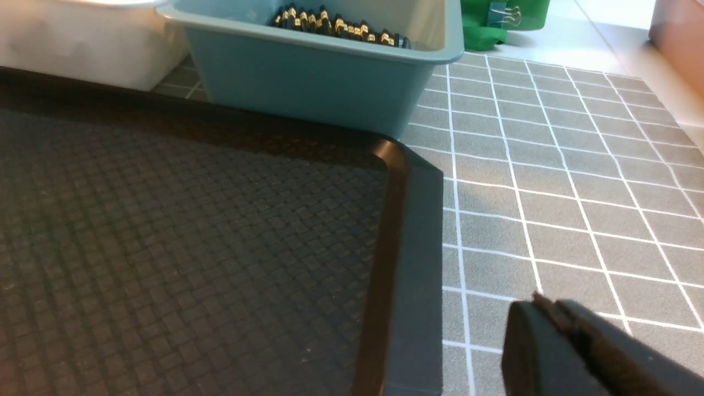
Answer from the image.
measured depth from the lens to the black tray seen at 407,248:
11.1 inches
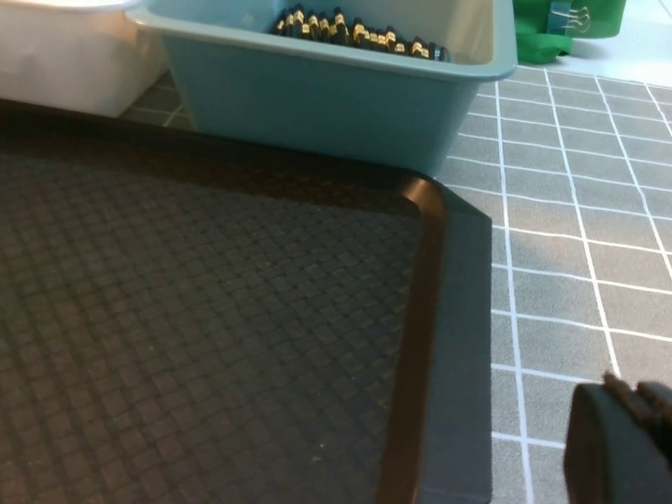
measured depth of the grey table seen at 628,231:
15.6 inches
